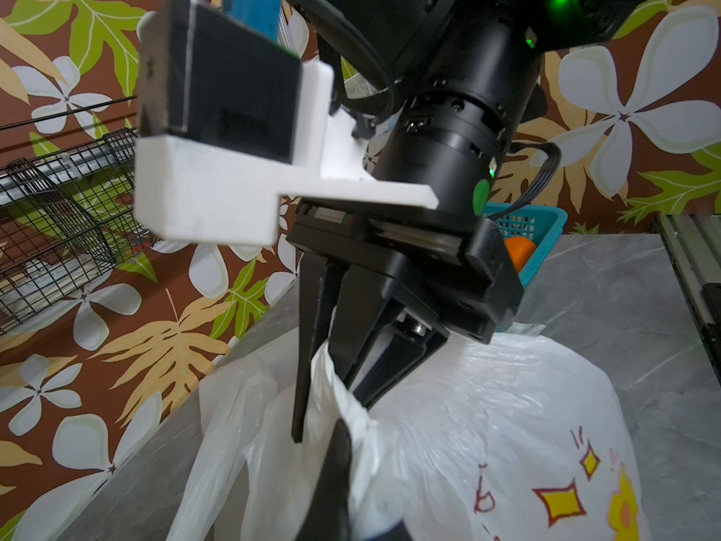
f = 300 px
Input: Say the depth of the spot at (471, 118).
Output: approx. 12.8 cm
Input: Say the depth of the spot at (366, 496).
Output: approx. 6.6 cm
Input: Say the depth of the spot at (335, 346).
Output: approx. 12.0 cm
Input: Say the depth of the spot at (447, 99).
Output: approx. 13.1 cm
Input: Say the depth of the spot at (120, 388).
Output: approx. 48.2 cm
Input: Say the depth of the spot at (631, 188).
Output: approx. 58.4 cm
